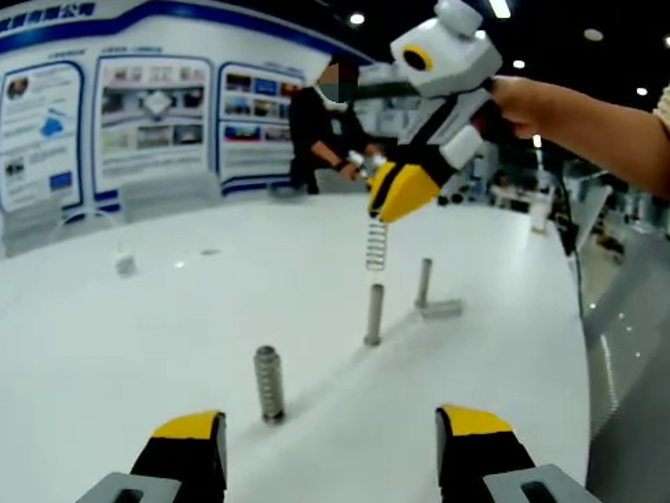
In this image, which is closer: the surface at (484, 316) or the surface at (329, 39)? the surface at (484, 316)
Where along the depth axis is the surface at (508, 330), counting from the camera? roughly 0.3 meters
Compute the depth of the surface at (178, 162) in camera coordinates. roughly 1.9 meters
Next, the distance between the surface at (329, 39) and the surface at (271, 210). roughly 2.8 meters
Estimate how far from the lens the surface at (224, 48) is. roughly 1.9 meters
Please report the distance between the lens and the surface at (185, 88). roughly 1.8 meters
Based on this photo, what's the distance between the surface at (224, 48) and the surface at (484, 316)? roughly 2.6 meters
